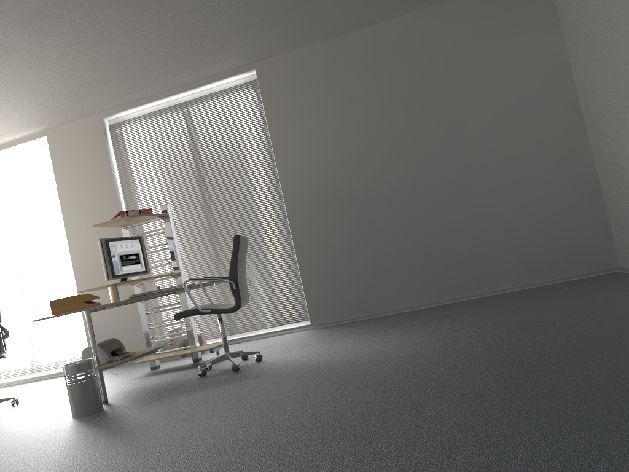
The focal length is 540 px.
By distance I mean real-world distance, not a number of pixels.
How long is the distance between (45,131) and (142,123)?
1311 mm

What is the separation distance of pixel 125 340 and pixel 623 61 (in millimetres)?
5716

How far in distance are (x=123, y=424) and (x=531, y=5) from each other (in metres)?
5.13

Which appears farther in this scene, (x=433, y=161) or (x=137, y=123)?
(x=137, y=123)

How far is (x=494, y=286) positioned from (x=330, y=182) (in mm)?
1992

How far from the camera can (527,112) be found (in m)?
5.34

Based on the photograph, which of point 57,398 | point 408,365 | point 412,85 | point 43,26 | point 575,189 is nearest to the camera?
point 408,365

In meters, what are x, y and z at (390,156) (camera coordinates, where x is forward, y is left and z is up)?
(5.67, -0.80, 0.83)

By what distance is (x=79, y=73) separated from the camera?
5317mm

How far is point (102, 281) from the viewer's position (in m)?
6.53

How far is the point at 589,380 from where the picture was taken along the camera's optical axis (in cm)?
219

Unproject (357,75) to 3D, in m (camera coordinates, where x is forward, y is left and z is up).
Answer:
(5.75, -0.45, 1.70)

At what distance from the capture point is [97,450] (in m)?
2.79

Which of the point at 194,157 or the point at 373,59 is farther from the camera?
the point at 194,157

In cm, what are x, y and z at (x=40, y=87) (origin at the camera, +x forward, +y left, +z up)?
(544, 273, 148)

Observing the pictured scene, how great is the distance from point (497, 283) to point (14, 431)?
171 inches

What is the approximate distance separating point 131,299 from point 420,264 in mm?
2893

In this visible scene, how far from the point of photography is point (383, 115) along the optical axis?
5689mm

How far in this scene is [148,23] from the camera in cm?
465

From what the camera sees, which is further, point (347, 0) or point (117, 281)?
point (117, 281)

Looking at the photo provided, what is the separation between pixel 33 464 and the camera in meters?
2.80

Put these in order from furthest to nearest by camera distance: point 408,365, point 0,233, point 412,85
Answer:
point 0,233
point 412,85
point 408,365

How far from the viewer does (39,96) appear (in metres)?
5.64
